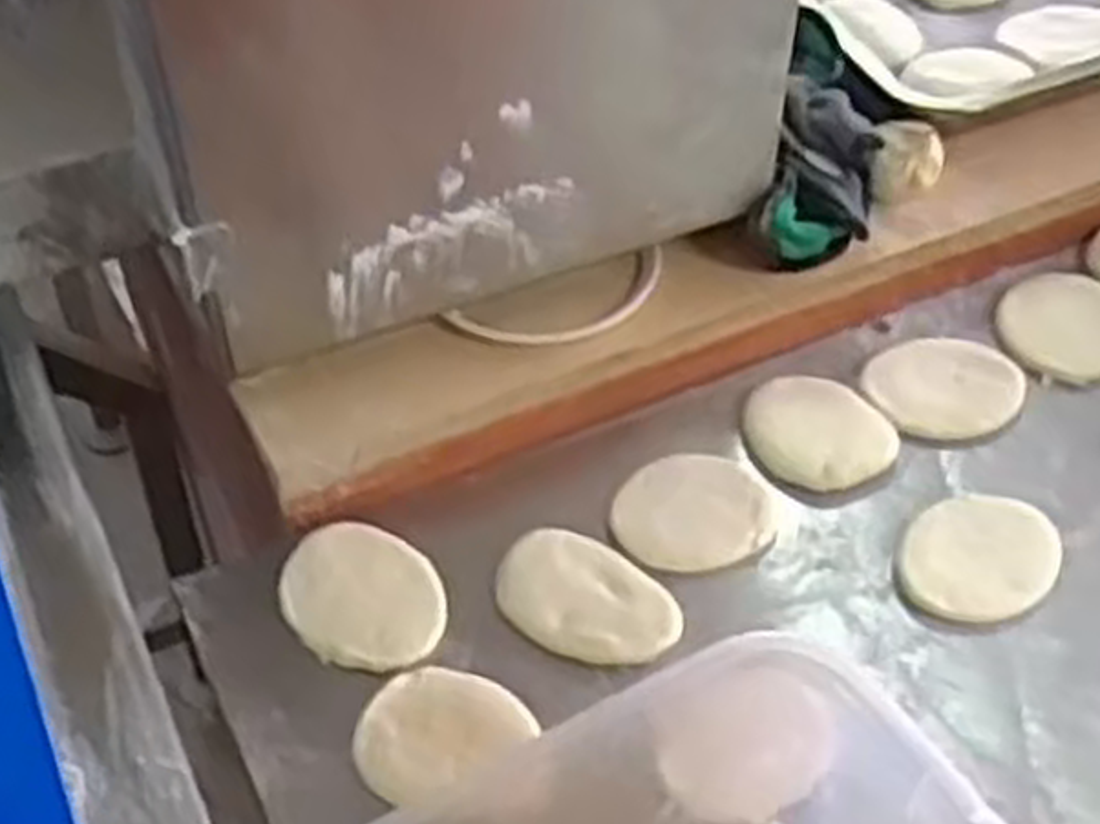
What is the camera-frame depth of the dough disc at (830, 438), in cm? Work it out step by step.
Edges: (741, 438), (900, 438)
Actual size across the view ≈ 9.0 cm
Size in the image = 900 − 741 = 159 px
Focal length ≈ 1460 px
Distance from the camera = focal length × actual size / size in the image = 1460 × 9.0 / 159 = 82.6 cm
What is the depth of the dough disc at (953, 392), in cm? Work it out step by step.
Edges: (860, 389), (1028, 389)
Actual size across the view ≈ 9.6 cm
Size in the image = 1028 − 860 = 168 px
Distance from the camera = focal length × actual size / size in the image = 1460 × 9.6 / 168 = 83.4 cm
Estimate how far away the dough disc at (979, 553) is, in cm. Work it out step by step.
Edges: (894, 561), (1064, 561)
Actual size across the view ≈ 9.0 cm
Size in the image = 1064 − 894 = 170 px
Distance from the camera = focal length × actual size / size in the image = 1460 × 9.0 / 170 = 77.3 cm
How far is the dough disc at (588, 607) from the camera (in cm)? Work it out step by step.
Edges: (508, 551), (663, 660)
Actual size across the view ≈ 9.8 cm
Size in the image = √((663 − 508)² + (660 − 551)²) = 189 px
Distance from the camera = focal length × actual size / size in the image = 1460 × 9.8 / 189 = 75.7 cm
